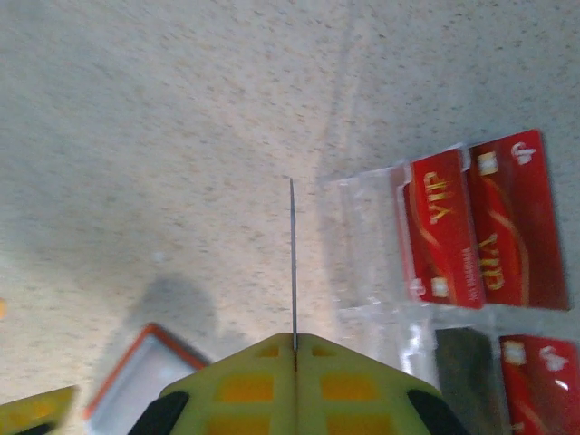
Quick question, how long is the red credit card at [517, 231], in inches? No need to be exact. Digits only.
3
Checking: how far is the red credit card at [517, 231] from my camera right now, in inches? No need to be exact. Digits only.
7
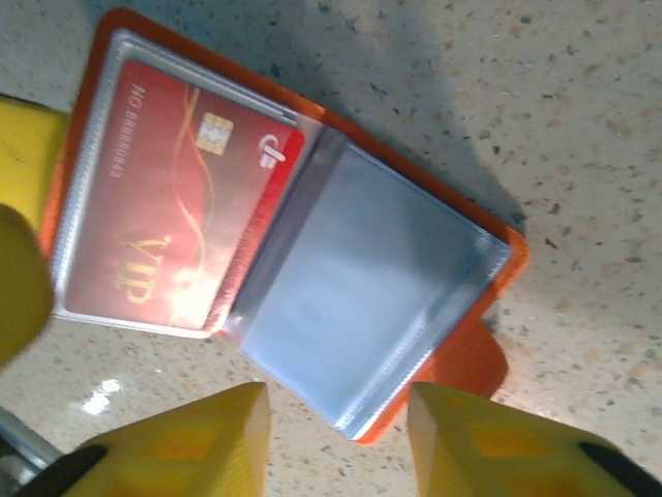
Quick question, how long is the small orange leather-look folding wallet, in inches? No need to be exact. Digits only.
5
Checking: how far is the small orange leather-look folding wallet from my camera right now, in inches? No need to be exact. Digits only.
5
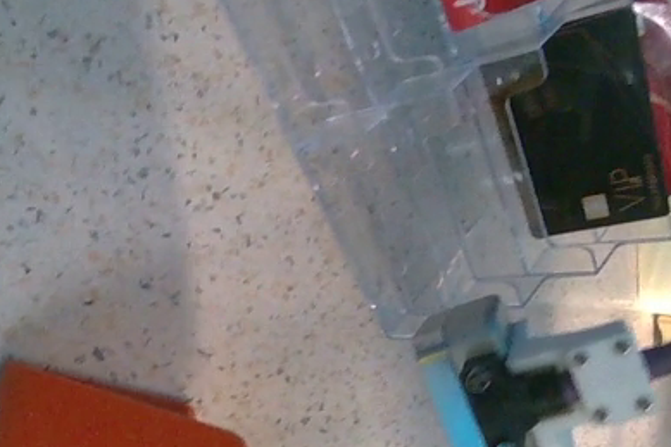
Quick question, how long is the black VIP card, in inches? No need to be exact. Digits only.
3
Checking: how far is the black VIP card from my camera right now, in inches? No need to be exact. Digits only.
10
